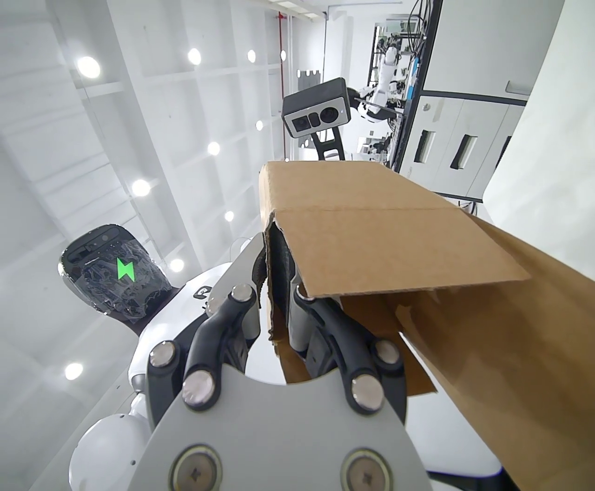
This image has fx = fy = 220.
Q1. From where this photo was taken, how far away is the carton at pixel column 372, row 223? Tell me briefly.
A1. Estimated at 0.095 meters.

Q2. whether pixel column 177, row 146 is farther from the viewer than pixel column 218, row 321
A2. Yep

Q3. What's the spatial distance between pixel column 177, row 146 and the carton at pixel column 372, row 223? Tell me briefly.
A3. Close to 4.298 meters.

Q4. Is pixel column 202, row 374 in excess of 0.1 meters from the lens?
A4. Nope

